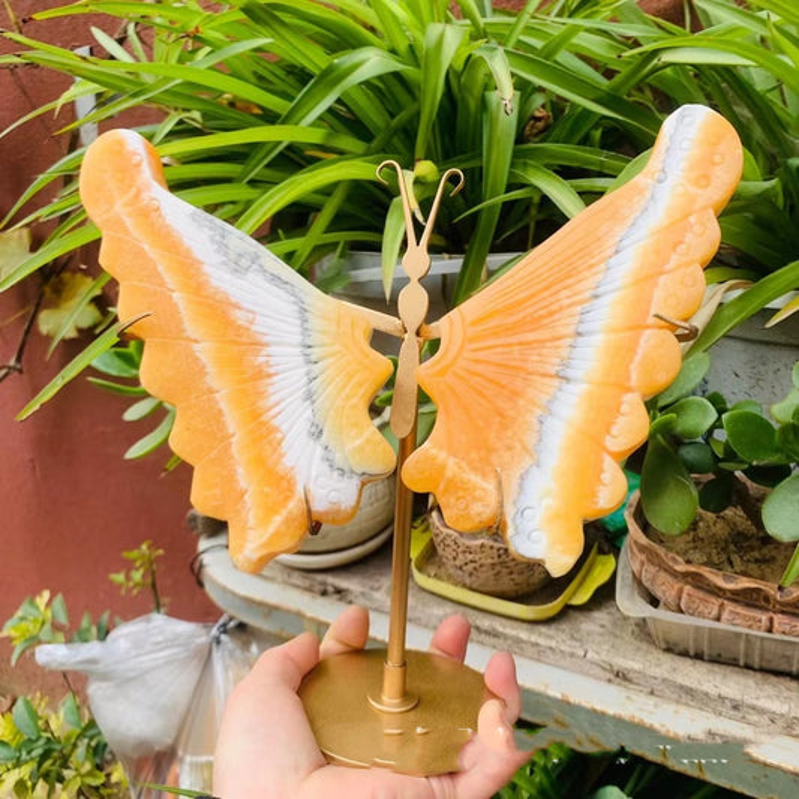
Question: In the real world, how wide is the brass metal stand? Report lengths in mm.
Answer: 73 millimeters

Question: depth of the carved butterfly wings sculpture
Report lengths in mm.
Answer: 509 millimeters

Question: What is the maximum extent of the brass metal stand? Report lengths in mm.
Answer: 277 millimeters

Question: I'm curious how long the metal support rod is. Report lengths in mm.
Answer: 142 millimeters

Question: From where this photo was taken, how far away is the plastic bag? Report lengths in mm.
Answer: 886 millimeters

